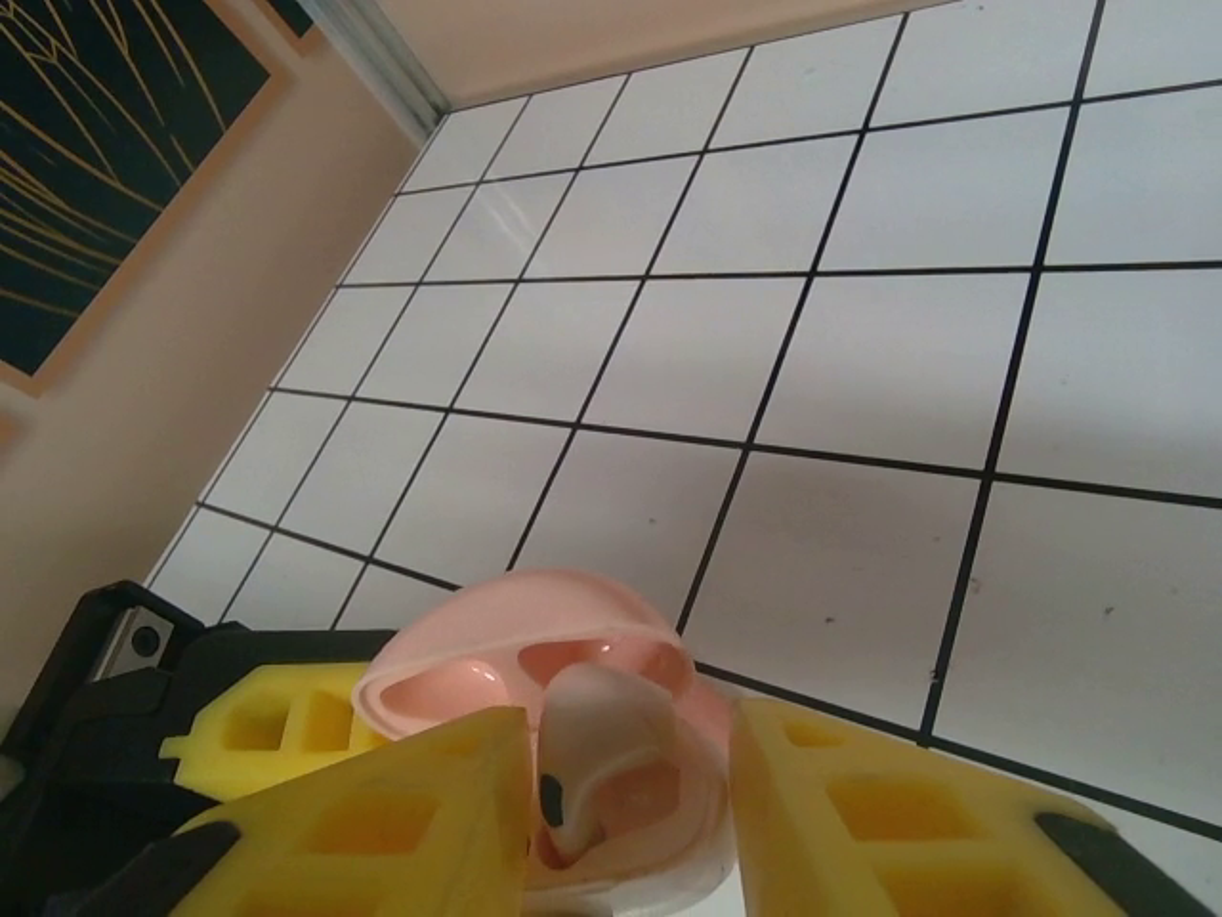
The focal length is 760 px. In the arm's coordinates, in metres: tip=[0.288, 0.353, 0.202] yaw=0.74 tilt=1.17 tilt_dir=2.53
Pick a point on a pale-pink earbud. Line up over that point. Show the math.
Pale-pink earbud: at (604, 746)
Where the gripper would land: (627, 745)
Offset right in the image ≈ -0.001 m
Offset up in the image ≈ -0.001 m
Image right, in the arm's axes = (cos(yaw), sin(yaw)) = (cos(0.74), sin(0.74)) = (0.738, 0.674)
Image up, in the arm's axes = (-sin(yaw), cos(yaw)) = (-0.674, 0.738)
Move = offset right × image right + offset up × image up = -0.001 × (0.738, 0.674) + (-0.001) × (-0.674, 0.738) = (0.000, -0.001) m
Goal = tip + move = (0.288, 0.353) + (0.000, -0.001) = (0.288, 0.352) m
Distance to move = √(0.000² + (-0.001)²) = 0.001 m
Lined up before the move (within 0.02 m)? 0.001 < 0.02, so yes
